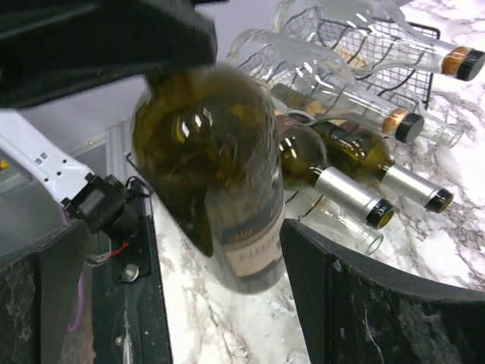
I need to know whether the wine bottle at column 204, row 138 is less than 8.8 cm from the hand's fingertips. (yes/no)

yes

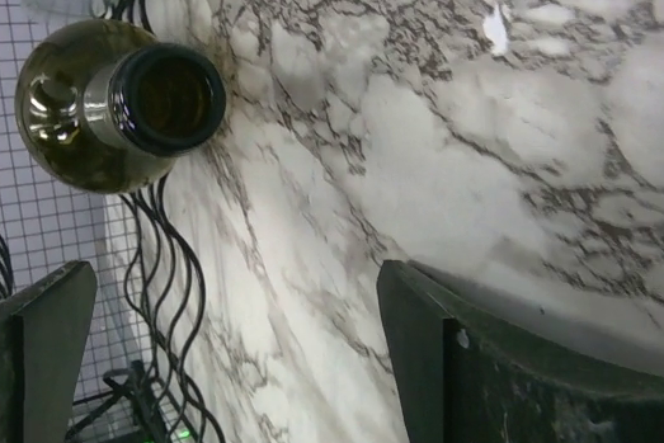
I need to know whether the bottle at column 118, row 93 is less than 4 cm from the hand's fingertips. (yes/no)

no

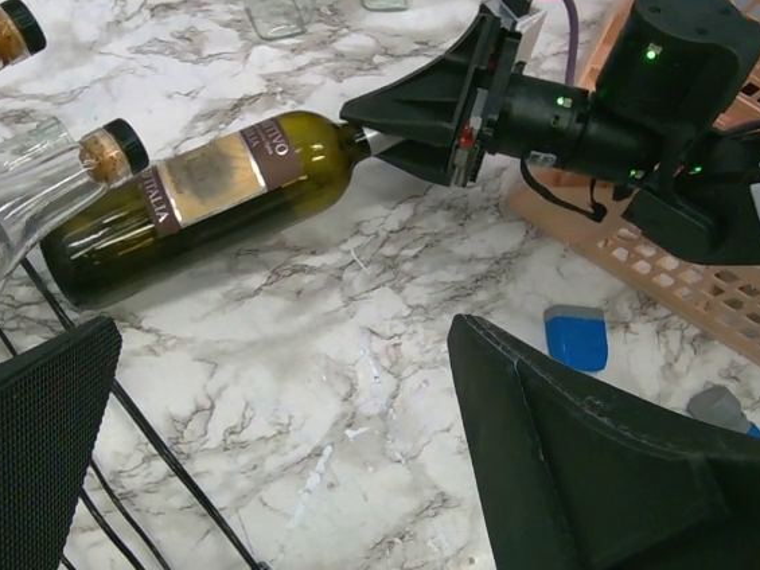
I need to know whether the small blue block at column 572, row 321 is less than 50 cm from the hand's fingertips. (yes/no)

yes

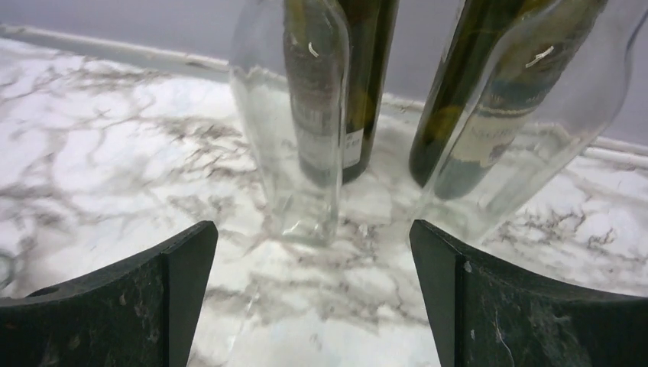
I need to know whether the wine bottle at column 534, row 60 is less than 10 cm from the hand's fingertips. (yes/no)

no

